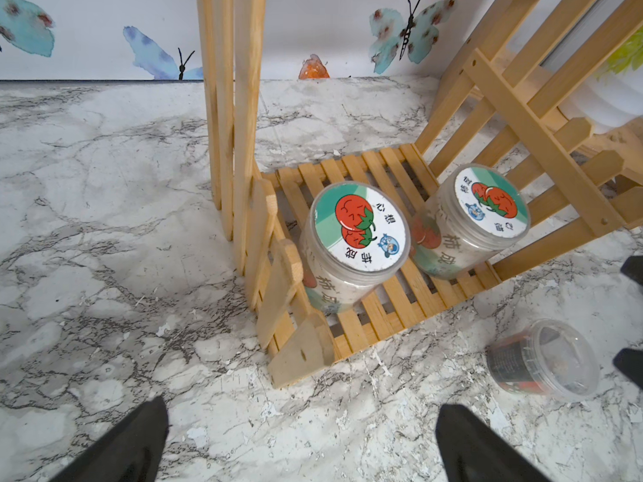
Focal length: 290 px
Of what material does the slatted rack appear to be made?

Light-coloured wood or bamboo

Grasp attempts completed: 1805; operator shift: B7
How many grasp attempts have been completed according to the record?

The record states that 1805 grasp attempts have been completed.

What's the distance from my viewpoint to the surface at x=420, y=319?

Looks like 31.0 centimeters.

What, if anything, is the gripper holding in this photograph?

Nothing

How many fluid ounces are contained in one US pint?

One US pint contains 16 US fluid ounces.

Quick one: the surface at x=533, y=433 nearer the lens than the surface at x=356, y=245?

No

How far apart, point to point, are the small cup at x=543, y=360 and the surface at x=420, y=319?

10.6 centimeters

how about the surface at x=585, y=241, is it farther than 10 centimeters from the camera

Yes

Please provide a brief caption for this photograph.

Two tomato-labelled jars on a slatted rack

